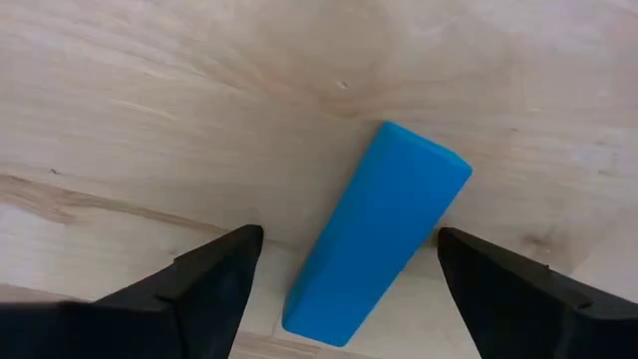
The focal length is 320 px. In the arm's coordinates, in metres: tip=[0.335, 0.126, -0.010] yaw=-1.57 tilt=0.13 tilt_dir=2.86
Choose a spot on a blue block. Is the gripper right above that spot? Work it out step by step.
Blue block: at (379, 229)
Where the gripper would land: (352, 236)
Gap right in the picture ≈ 0.006 m
Gap up in the picture ≈ 0.014 m
Picture right, in the arm's axes = (cos(yaw), sin(yaw)) = (cos(-1.57), sin(-1.57)) = (0.001, -1.000)
Picture up, in the arm's axes = (-sin(yaw), cos(yaw)) = (1.000, 0.001)
Move = gap right × picture right + gap up × picture up = 0.006 × (0.001, -1.000) + 0.014 × (1.000, 0.001) = (0.014, -0.006) m
New position = tip + move = (0.335, 0.126) + (0.014, -0.006) = (0.349, 0.120) m
Distance to move = √(0.014² + (-0.006)²) = 0.015 m
Lined up (within 0.02 m)? 0.015 < 0.02, so yes
